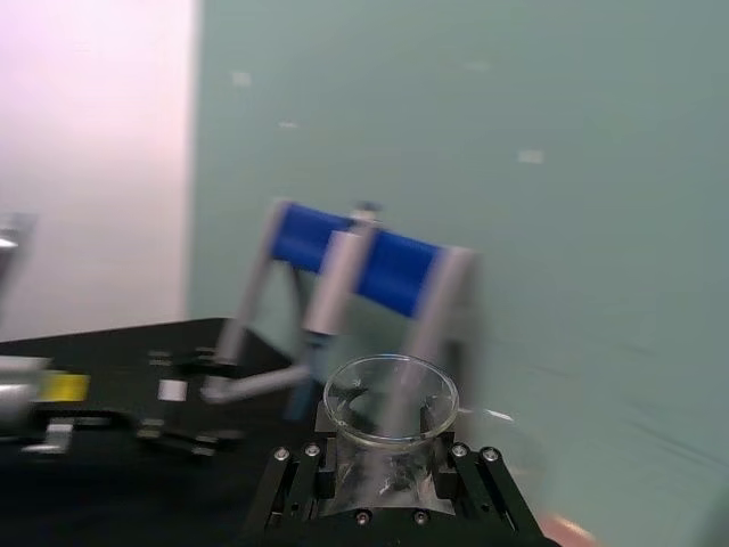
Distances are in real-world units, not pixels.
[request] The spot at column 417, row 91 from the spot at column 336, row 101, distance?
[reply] Around 5.9 inches.
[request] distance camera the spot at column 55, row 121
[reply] Roughly 32.8 inches from the viewpoint.
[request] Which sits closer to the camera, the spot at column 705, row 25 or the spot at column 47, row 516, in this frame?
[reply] The spot at column 705, row 25 is in front.
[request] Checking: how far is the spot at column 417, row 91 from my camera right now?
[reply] The depth is 20.2 inches.
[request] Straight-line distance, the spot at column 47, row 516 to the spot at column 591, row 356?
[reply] Looks like 19.0 inches.
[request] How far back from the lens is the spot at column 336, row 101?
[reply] Somewhere near 24.4 inches.
